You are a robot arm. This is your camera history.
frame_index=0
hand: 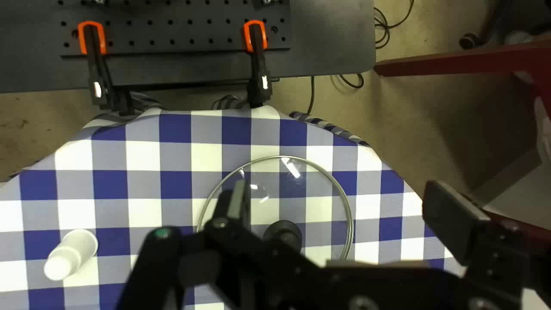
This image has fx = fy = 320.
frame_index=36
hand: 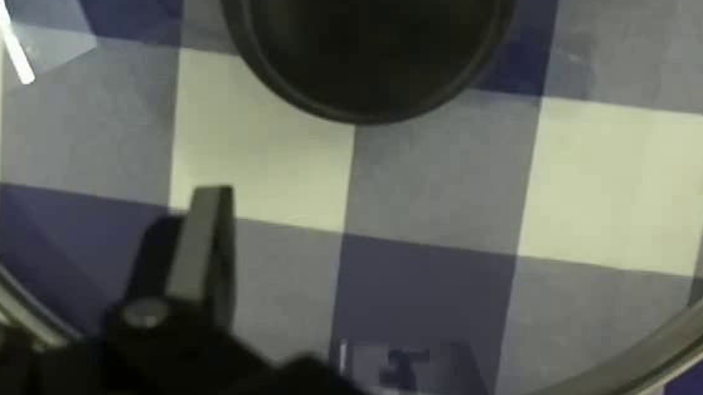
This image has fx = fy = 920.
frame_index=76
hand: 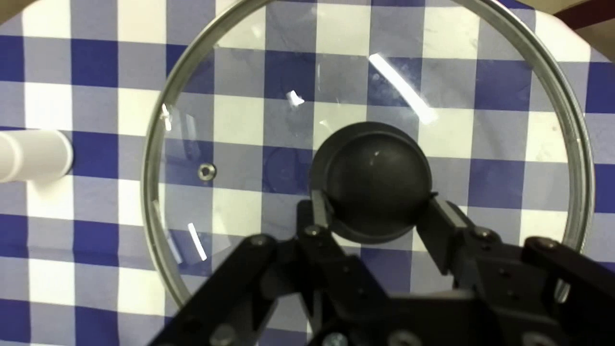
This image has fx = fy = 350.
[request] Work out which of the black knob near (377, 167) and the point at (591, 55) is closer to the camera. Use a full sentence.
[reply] Depth-wise, of the black knob near (377, 167) and the point at (591, 55), the nearer is the black knob near (377, 167).
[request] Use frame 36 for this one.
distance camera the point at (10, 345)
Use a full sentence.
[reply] The estimated depth of the point at (10, 345) from the camera is 108 millimeters.
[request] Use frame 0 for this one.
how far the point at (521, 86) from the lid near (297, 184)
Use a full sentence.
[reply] The vector from the point at (521, 86) to the lid near (297, 184) has a length of 1437 millimeters.
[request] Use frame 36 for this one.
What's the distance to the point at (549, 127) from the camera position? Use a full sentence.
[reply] The camera is separated from the point at (549, 127) by 228 millimeters.
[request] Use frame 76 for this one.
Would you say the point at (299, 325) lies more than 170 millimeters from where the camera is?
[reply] Yep.
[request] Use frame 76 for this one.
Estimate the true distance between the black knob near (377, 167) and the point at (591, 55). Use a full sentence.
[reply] The 3D distance between the black knob near (377, 167) and the point at (591, 55) comes to 257 millimeters.
